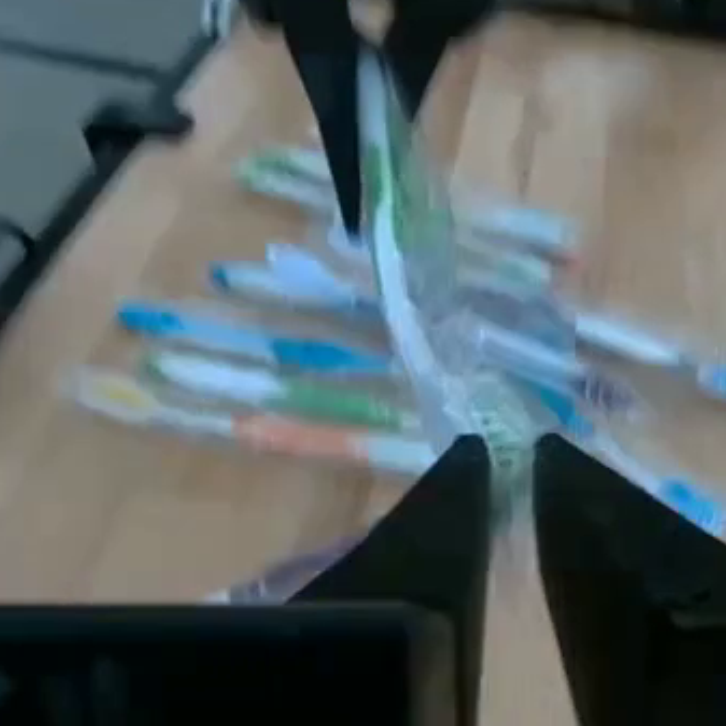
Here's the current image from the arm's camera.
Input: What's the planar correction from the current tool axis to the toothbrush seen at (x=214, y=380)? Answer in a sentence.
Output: It's 110 millimeters left and 68 millimeters down.
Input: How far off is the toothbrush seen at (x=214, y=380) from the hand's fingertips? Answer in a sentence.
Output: It measures 224 millimeters.
